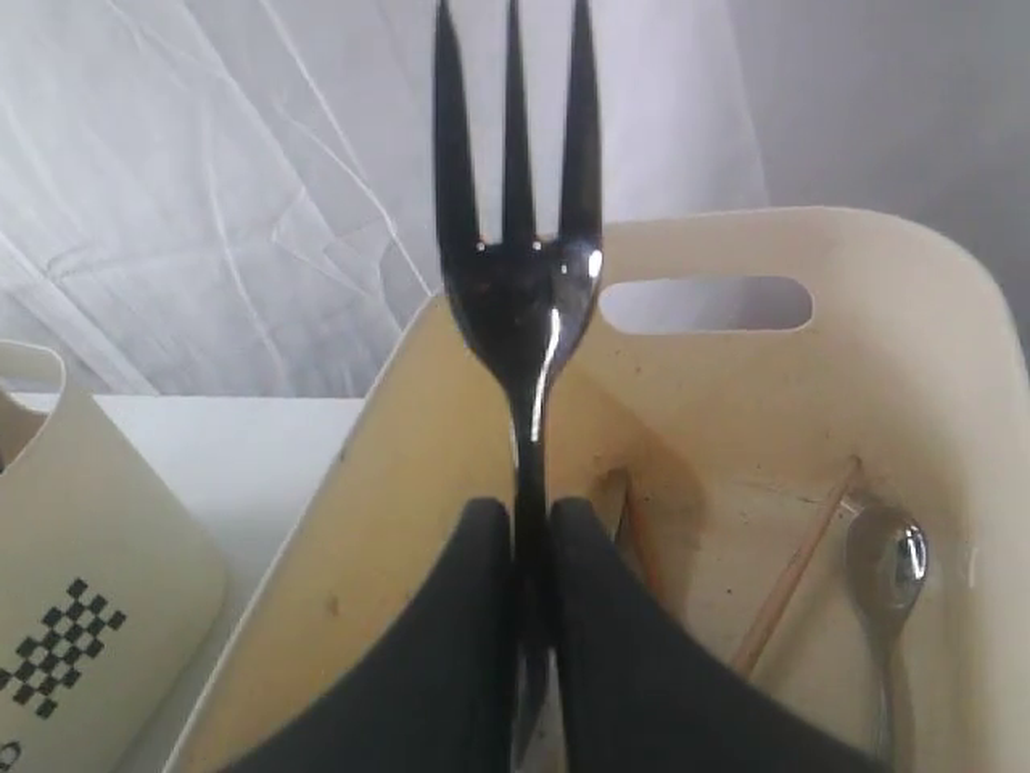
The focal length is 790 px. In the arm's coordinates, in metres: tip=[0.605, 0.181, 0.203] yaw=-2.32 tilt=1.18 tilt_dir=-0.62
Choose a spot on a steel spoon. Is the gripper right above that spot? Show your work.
Steel spoon: pixel (889, 564)
Where the gripper would land: below the picture
Offset right in the picture ≈ 0.094 m
Offset up in the picture ≈ 0.101 m
Picture right, in the arm's axes = (cos(yaw), sin(yaw)) = (cos(-2.32), sin(-2.32)) = (-0.681, -0.732)
Picture up, in the arm's axes = (-sin(yaw), cos(yaw)) = (0.732, -0.681)
Move = offset right · picture right + offset up · picture up = 0.094 · (-0.681, -0.732) + 0.101 · (0.732, -0.681) = (0.010, -0.138) m
Goal = tip + move = (0.605, 0.181) + (0.010, -0.138) = (0.615, 0.043) m
Length of the move = √(0.010² + (-0.138)²) = 0.138 m
Lined up (within 0.02 m)? 0.138 ≥ 0.02, so no
